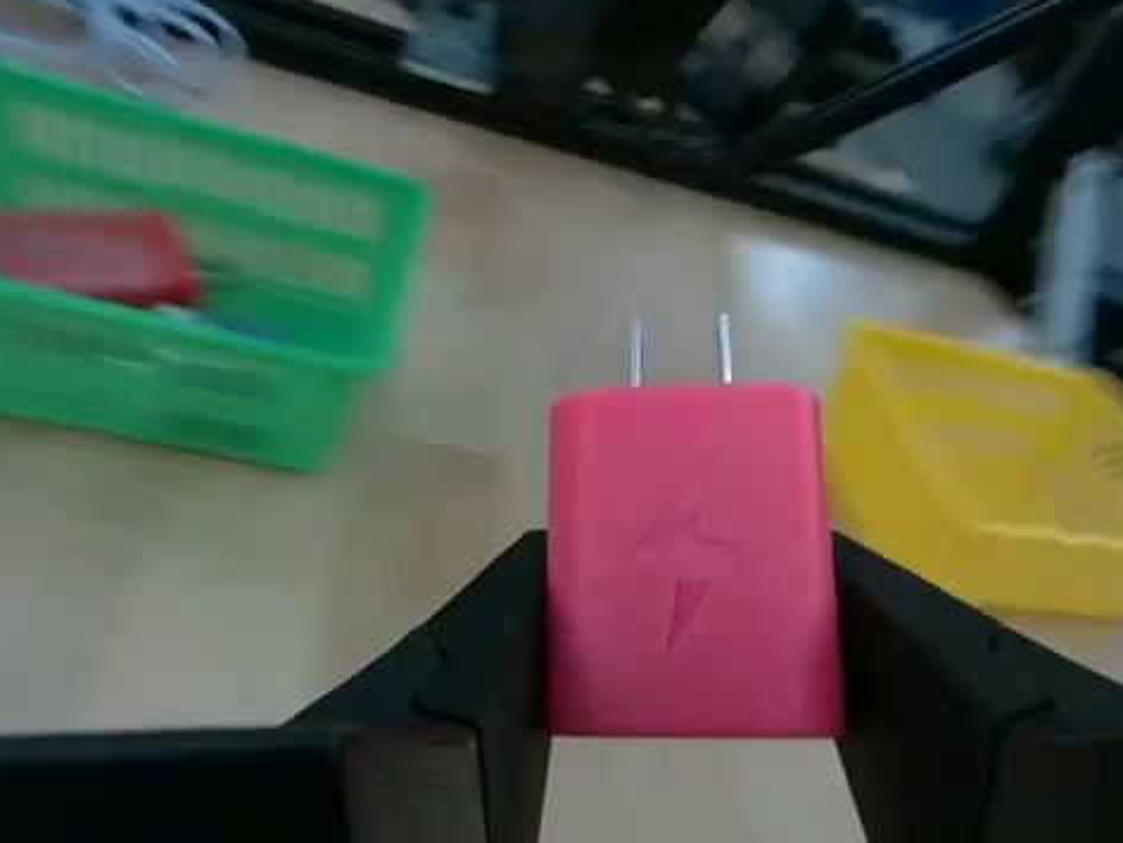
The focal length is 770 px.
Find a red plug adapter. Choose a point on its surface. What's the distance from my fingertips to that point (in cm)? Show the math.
Where the fingertips would meet: at (675, 557), depth ~ 11.0 cm
Red plug adapter: at (689, 578), depth ~ 8.3 cm
Forward = object depth - fingertip depth = 8.3 - 11.0 = -2.7 cm
Right of the fingertips ~ -0.1 cm
Down from the fingertips ~ -0.2 cm
Total distance = sqrt(forward**2 + right**2 + down**2) = sqrt((-2.7)**2 + (-0.1)**2 + (-0.2)**2) = 2.7 cm
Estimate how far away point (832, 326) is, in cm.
44.3
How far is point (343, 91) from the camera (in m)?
0.448
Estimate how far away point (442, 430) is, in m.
0.275
